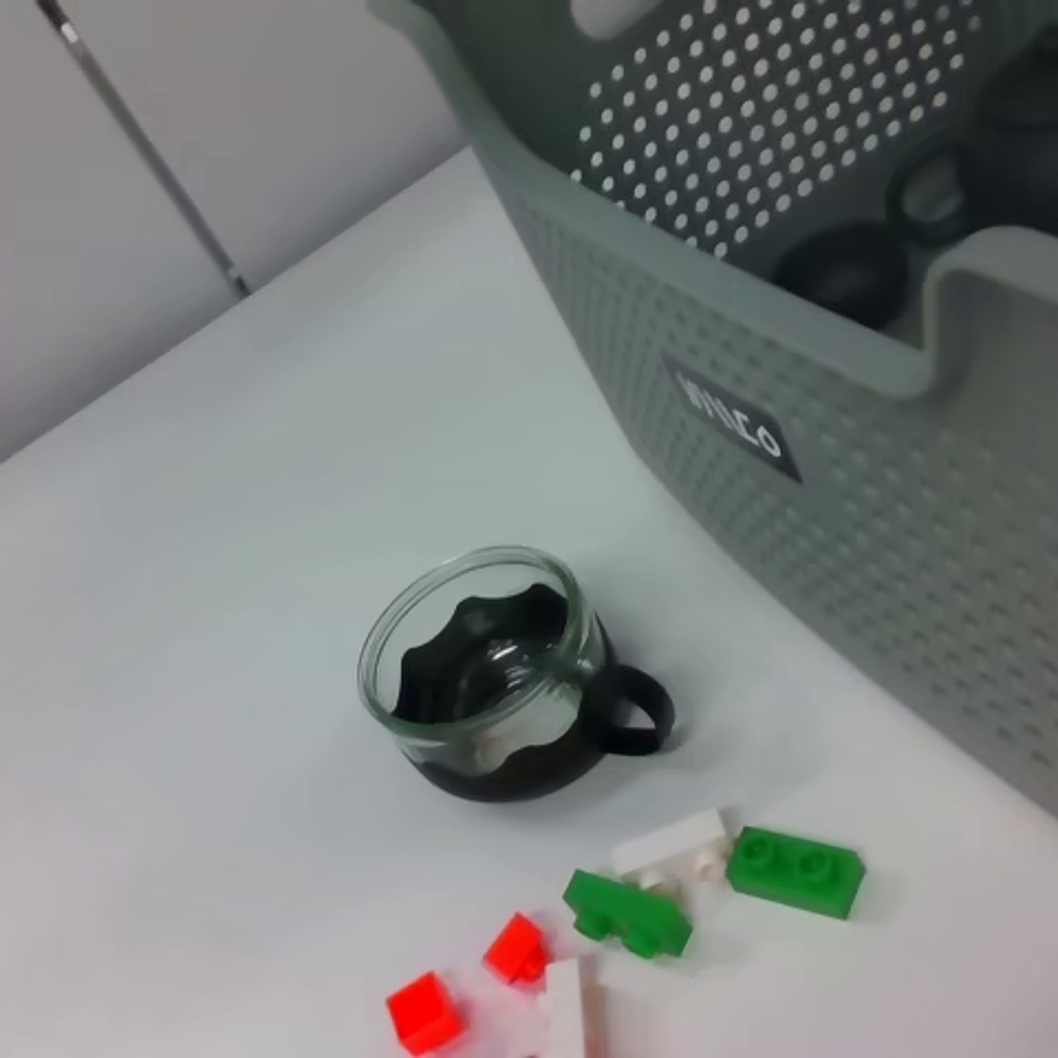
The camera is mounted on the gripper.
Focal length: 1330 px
Check this for me: is the red block at <514, 957> narrower than 1 inch? Answer yes or no. yes
So the gripper opens to 1.3 inches. Is the white block at <677, 858> narrow enough for it? Answer yes or no. yes
Toward the dark teapot: must the red block at <514, 957> shift left or right in the frame? right
